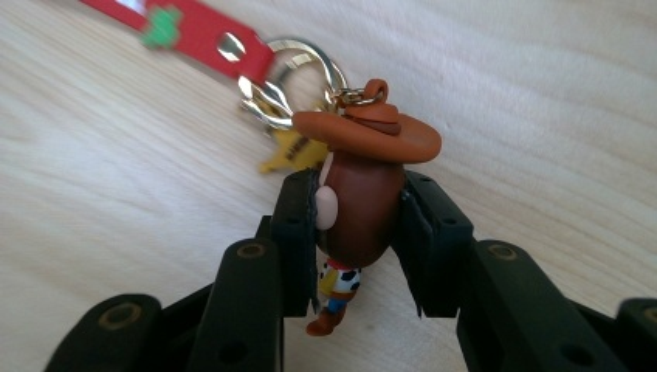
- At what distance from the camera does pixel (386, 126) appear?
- Roughly 79 millimetres.
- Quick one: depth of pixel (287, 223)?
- Roughly 72 millimetres.
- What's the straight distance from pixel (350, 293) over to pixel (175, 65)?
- Roughly 91 millimetres.
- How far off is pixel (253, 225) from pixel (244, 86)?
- Roughly 47 millimetres.
